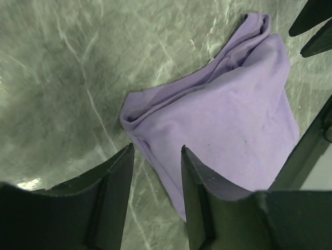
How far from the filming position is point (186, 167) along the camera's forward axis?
0.114m

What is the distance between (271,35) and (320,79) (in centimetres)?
25.4

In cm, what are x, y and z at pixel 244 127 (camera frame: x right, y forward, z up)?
(9.5, 24.3, -0.2)

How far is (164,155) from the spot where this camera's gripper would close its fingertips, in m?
0.048

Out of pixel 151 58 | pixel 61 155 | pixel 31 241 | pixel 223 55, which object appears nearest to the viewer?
pixel 31 241

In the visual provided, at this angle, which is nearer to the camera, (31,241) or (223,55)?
(31,241)

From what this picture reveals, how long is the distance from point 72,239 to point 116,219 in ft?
0.136

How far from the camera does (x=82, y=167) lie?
0.595 feet

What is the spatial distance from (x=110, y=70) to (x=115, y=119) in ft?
0.143

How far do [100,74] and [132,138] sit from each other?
65mm

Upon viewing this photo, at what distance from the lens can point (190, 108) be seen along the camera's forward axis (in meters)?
0.196

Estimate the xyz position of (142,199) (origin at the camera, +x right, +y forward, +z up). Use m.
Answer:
(-0.026, 0.226, -0.082)

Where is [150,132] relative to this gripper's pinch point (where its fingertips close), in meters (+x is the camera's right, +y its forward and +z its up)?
(-0.007, 0.034, 0.012)

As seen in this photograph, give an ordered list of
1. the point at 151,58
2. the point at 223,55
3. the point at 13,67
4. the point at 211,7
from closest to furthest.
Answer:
the point at 13,67 → the point at 151,58 → the point at 211,7 → the point at 223,55

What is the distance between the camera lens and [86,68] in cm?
16.6

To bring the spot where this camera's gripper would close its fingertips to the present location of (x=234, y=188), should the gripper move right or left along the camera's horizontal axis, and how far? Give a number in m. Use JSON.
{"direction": "right", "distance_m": 0.032}

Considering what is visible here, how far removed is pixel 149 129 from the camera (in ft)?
0.599

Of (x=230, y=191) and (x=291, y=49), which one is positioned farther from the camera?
(x=291, y=49)

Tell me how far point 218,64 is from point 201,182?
0.188 metres

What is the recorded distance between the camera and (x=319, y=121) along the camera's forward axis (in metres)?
0.458

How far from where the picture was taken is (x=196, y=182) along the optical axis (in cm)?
8.3

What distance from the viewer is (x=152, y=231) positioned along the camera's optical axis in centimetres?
24.5

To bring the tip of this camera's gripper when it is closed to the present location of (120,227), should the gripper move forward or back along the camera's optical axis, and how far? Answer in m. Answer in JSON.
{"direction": "back", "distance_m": 0.039}

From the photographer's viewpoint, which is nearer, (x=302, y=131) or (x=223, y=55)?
(x=223, y=55)

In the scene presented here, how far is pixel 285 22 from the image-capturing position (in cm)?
31.0

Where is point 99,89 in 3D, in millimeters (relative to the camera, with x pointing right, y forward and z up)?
(-57, 176, 31)

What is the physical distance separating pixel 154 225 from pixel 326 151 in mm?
521
